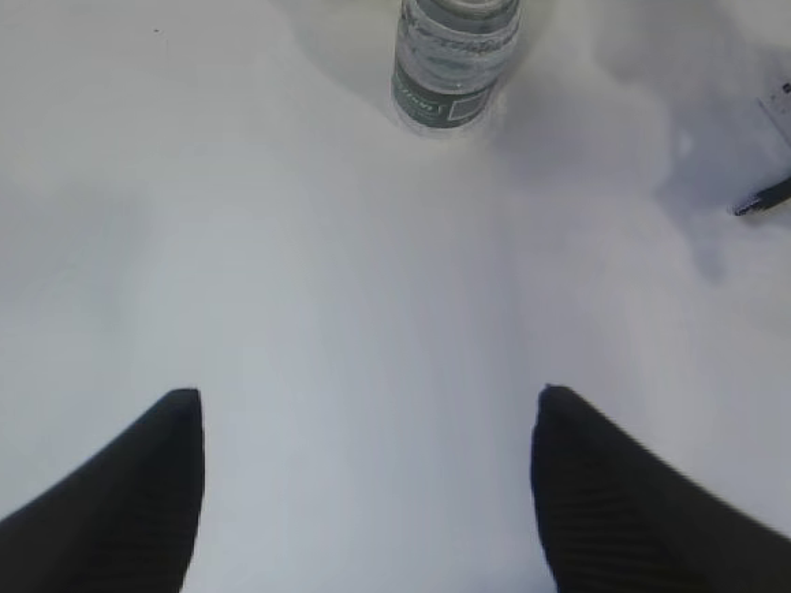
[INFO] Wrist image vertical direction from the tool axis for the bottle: Up
